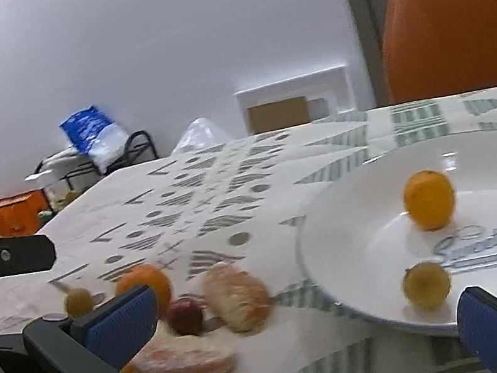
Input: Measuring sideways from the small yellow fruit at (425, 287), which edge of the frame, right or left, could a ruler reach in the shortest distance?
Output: right
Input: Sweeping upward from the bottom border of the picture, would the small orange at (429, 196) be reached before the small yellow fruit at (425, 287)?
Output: no
